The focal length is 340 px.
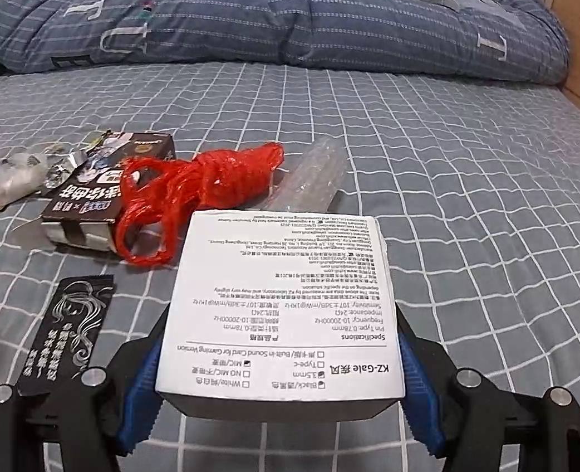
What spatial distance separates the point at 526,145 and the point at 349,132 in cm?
36.5

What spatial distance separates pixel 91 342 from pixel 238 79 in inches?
24.26

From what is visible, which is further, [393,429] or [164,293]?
[164,293]

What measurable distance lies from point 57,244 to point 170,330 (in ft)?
0.908

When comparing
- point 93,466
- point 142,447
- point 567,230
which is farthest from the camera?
point 567,230

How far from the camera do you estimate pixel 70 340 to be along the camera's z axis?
21.1 centimetres

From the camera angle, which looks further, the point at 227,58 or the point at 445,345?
the point at 227,58

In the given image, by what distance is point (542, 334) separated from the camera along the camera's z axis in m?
0.238

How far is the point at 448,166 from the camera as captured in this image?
0.431 meters

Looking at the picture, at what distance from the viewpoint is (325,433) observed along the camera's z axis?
0.187 meters

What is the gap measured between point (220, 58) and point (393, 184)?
59.0 cm

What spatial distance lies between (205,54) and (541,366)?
86.3cm

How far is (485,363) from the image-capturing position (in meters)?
0.225

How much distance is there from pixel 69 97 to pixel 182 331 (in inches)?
30.03

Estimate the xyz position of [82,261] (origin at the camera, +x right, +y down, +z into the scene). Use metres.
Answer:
(-0.194, 0.026, 0.279)

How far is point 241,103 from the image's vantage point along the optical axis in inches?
22.10

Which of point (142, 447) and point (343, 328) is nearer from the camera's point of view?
point (343, 328)

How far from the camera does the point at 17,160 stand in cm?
31.5

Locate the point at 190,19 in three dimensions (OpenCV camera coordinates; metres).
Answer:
(-0.232, -0.504, 0.664)

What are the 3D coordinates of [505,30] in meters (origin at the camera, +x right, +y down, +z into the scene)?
(0.627, -0.583, 0.710)

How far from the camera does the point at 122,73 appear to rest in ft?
2.335

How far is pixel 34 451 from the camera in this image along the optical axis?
2.12 inches

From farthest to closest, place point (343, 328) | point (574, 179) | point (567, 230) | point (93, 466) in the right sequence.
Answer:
point (574, 179) → point (567, 230) → point (343, 328) → point (93, 466)
